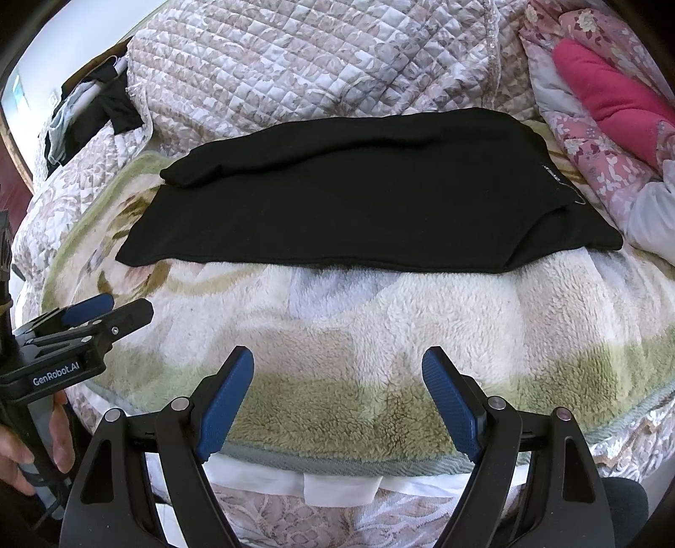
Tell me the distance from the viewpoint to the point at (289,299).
0.187 meters.
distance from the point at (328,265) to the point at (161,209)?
0.306 meters.
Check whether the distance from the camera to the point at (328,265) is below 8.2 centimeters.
No.
